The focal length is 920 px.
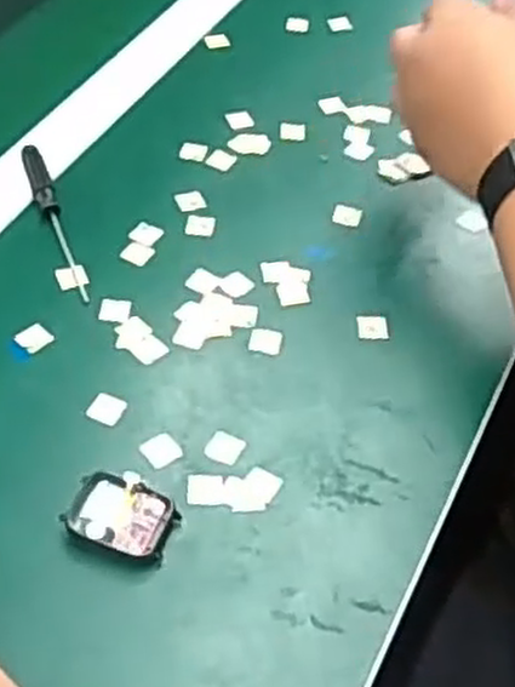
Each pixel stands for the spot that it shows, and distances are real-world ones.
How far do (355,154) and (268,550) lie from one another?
0.298 m

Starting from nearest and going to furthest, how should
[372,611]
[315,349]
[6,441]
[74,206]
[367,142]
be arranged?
[372,611]
[6,441]
[315,349]
[74,206]
[367,142]

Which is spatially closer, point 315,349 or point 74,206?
point 315,349

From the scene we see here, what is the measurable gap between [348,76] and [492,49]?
221mm

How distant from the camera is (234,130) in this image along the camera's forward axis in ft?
2.037

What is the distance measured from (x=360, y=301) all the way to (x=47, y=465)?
0.642 ft

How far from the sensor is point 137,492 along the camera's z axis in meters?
0.419

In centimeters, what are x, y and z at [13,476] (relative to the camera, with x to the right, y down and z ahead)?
(-11.7, 6.4, 43.5)

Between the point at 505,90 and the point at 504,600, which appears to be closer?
the point at 505,90

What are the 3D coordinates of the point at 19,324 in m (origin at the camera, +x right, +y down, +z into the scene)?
(-0.128, -0.010, 0.495)

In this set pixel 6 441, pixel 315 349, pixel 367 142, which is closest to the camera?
pixel 6 441

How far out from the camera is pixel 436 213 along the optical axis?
1.878 feet

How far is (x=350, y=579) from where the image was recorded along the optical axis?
0.405 metres

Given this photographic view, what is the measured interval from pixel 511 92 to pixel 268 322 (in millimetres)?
166

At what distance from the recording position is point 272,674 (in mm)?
374

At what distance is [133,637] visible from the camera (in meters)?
0.382

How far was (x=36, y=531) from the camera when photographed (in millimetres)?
416

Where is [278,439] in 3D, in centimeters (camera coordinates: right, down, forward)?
(1.0, 4.7, 45.4)

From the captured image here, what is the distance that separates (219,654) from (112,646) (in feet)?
0.148

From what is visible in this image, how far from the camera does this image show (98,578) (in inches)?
15.75

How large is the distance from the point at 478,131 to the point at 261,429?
0.599 feet

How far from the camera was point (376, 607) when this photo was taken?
39.8 centimetres

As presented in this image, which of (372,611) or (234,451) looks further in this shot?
(234,451)
